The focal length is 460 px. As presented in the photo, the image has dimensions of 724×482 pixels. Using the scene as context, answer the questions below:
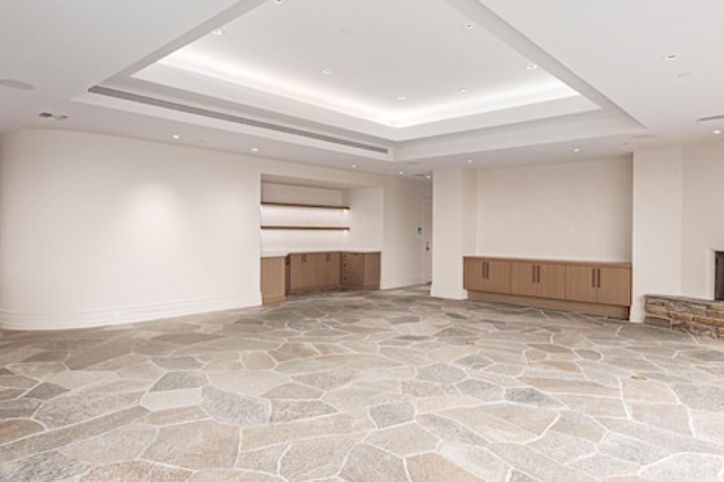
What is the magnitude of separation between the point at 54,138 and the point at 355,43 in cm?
493

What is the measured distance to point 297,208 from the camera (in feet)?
37.2

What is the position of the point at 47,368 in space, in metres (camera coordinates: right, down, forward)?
(-3.41, 1.37, 5.01)

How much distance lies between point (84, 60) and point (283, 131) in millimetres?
3560

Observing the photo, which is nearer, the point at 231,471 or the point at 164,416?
the point at 231,471

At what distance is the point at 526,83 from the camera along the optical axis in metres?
6.55

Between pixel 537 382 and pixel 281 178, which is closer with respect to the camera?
pixel 537 382

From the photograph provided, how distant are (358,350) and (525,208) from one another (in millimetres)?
5982

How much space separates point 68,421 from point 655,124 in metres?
7.38

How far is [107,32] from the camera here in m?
3.44

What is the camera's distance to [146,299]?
769 centimetres

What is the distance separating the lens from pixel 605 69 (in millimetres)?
4223

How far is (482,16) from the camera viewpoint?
344cm

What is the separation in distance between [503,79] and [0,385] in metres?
6.83

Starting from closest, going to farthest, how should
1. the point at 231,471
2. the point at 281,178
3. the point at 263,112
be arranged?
the point at 231,471, the point at 263,112, the point at 281,178

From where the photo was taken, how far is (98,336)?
645 cm

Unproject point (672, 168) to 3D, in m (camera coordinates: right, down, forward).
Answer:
(5.17, -1.21, 7.68)

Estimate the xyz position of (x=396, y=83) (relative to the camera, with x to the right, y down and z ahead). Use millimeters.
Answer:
(499, -2288, 6595)

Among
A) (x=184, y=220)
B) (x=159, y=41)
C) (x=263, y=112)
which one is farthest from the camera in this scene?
(x=184, y=220)

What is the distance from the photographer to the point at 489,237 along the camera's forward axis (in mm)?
10660

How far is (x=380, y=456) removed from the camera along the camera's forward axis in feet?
10.5

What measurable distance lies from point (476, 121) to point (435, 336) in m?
3.49

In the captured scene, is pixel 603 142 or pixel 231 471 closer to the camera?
pixel 231 471
